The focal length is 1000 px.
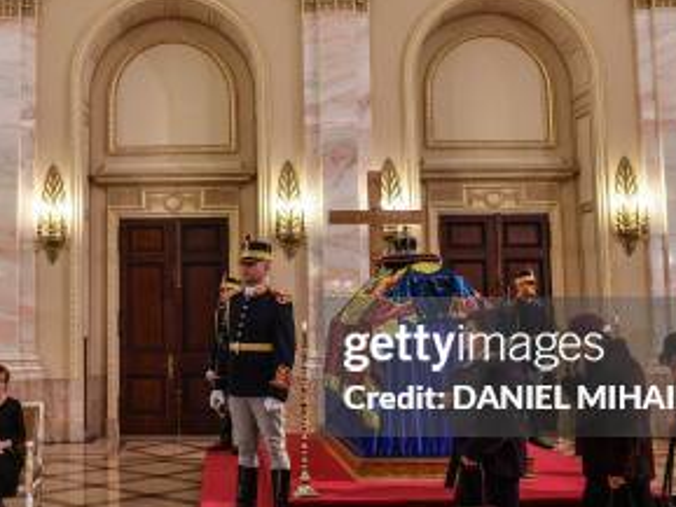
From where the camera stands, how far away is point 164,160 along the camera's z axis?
13.1 m

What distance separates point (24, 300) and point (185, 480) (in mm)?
3595

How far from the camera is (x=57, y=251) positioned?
1206 centimetres

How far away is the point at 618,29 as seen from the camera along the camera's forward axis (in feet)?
43.3

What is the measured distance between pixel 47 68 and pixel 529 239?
6681 millimetres

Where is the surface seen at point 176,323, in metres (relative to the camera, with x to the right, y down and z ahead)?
(-2.12, 0.93, 13.06)

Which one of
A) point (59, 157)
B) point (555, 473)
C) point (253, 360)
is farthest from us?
point (59, 157)

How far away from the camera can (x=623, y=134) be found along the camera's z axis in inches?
515

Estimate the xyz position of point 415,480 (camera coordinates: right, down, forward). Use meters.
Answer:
(0.54, 1.65, 7.53)

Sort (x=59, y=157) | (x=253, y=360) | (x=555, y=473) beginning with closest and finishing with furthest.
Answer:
(x=253, y=360) < (x=555, y=473) < (x=59, y=157)

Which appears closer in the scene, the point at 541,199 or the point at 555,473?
the point at 555,473

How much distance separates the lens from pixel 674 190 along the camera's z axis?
1296cm

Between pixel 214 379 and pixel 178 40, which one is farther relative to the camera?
pixel 178 40

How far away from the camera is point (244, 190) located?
520 inches

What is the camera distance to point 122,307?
13.0 meters

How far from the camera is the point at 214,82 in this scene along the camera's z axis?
13.3m

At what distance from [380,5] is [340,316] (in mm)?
5531

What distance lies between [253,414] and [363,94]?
265 inches

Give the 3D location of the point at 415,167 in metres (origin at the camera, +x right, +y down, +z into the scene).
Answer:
(0.94, -1.08, 12.69)

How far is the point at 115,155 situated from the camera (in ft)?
42.8

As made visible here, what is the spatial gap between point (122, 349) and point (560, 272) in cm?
582

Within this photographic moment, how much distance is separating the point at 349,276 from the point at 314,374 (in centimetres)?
125
